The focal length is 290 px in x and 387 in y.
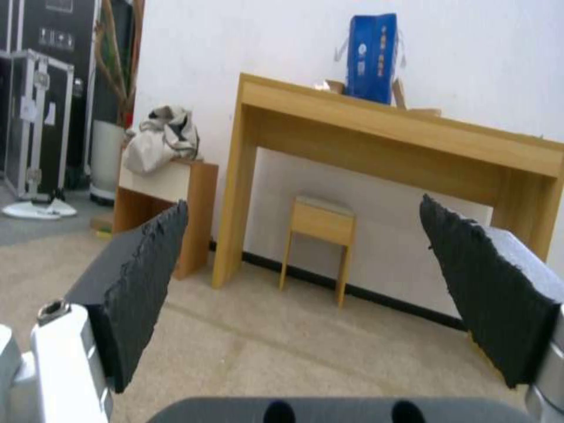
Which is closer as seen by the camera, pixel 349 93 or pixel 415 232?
pixel 349 93

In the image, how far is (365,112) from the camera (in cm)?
129.3

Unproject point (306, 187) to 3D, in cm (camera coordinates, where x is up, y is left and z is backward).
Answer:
(11.4, -14.8, -177.9)

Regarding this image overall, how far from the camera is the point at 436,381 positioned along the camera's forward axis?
1106 millimetres

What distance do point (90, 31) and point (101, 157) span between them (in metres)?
0.822

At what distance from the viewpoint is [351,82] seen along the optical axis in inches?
52.60

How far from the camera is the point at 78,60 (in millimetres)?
2346

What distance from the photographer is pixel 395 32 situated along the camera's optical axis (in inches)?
49.40

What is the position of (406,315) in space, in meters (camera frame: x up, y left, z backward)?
(-0.447, -0.711, -1.635)

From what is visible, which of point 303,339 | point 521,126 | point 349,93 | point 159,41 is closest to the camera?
point 303,339

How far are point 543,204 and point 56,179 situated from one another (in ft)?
9.045

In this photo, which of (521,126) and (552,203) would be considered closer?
(552,203)

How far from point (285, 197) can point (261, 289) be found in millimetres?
499

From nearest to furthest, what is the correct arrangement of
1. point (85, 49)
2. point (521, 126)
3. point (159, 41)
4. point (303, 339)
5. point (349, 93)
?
point (303, 339)
point (349, 93)
point (521, 126)
point (159, 41)
point (85, 49)

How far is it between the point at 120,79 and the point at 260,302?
194.9 centimetres

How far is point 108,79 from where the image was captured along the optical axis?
227.2cm

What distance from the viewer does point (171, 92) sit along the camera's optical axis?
6.286ft

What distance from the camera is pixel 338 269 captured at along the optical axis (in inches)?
68.54

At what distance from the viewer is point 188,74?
74.00 inches

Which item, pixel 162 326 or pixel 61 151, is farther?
pixel 61 151

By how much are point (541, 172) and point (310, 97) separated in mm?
992

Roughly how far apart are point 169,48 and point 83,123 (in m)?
1.073

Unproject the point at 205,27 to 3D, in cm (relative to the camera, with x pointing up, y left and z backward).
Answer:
(88.8, 49.5, -182.7)
